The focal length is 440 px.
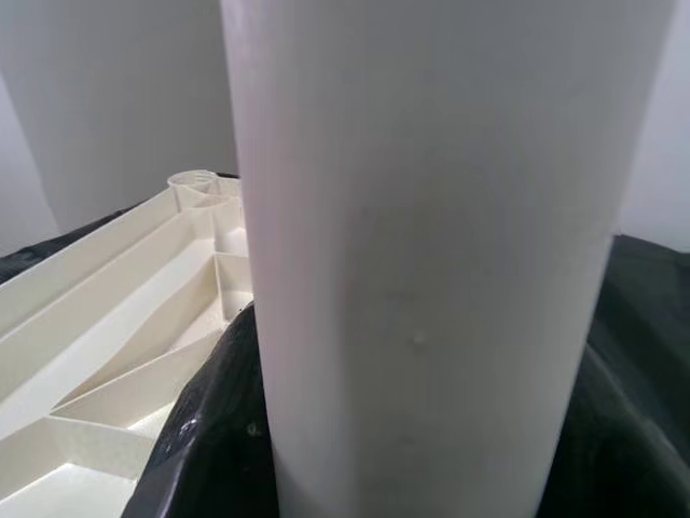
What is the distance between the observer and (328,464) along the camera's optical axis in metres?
0.056

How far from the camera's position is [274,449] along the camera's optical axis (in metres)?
0.061

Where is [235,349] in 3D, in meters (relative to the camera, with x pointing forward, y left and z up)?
(0.065, 0.016, -0.014)

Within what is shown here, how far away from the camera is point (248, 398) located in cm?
5.9

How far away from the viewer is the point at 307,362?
53 millimetres

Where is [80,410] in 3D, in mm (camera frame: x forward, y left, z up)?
(191, 117, -70)

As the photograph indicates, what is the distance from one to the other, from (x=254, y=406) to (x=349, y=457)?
14mm

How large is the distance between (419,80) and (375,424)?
0.129ft

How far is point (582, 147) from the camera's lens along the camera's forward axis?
4.8 cm

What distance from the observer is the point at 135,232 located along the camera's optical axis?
355mm

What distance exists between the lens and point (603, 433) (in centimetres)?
5.6

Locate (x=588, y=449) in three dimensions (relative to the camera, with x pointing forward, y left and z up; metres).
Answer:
(0.057, -0.032, -0.026)

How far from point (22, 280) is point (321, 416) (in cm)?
29.8

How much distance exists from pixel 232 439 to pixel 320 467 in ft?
0.040

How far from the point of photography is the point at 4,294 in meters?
0.259

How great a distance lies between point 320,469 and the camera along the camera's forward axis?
0.187 ft
